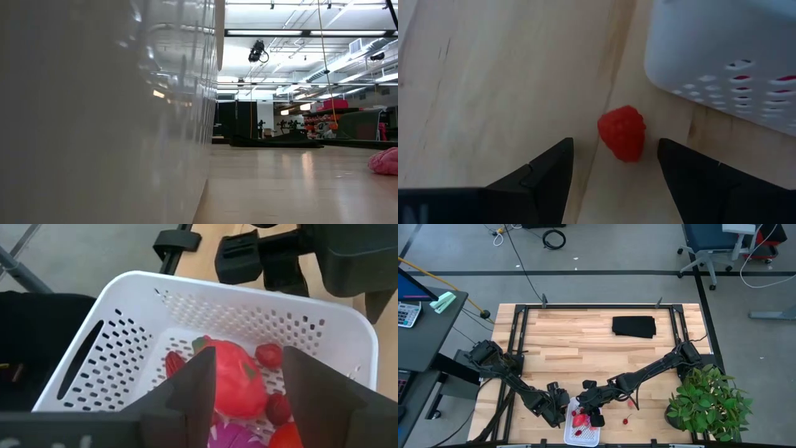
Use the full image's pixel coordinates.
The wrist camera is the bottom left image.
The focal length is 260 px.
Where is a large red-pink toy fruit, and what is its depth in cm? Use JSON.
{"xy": [234, 378], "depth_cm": 19.2}
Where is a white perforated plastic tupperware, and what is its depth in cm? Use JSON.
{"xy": [135, 344], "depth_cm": 24.6}
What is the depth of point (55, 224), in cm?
183.8
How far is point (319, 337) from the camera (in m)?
0.203
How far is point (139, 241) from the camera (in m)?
1.557
